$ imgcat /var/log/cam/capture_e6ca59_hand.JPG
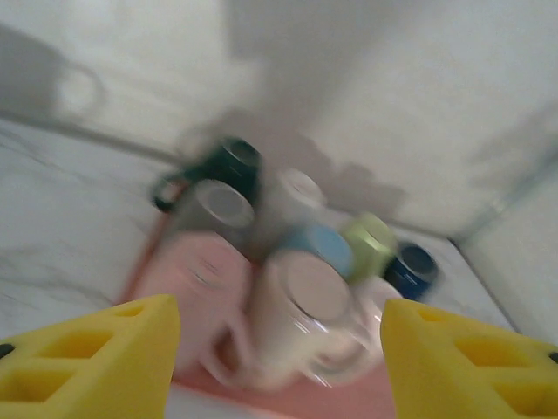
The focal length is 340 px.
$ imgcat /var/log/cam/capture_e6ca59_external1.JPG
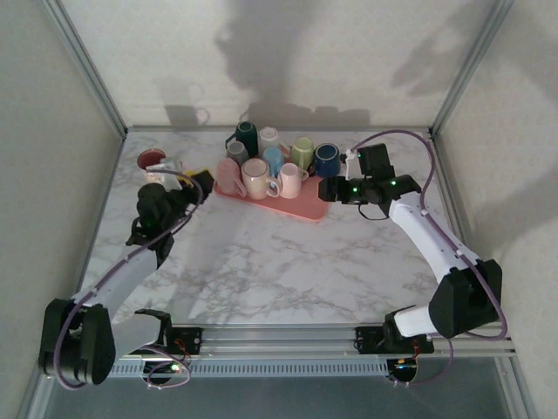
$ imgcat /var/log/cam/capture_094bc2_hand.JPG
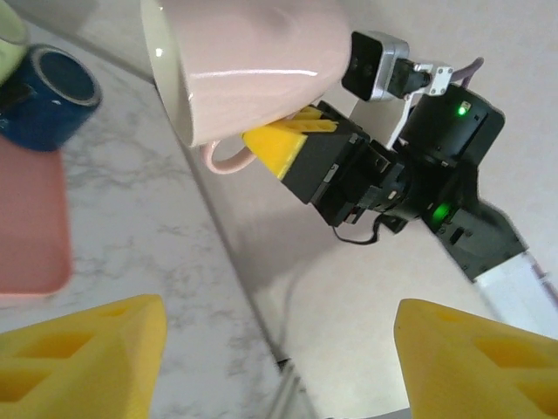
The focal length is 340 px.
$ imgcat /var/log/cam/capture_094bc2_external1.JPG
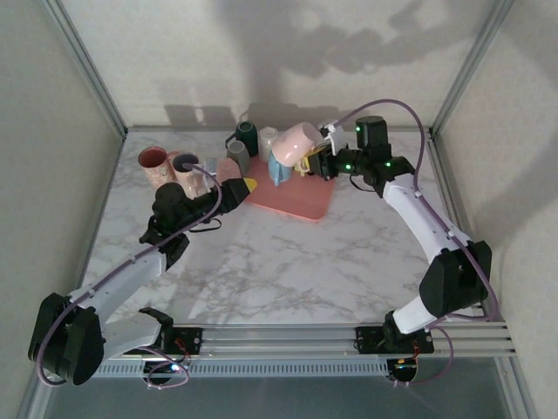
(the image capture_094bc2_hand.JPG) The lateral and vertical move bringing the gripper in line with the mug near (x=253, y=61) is 0.015 meters to the left and 0.054 meters up.
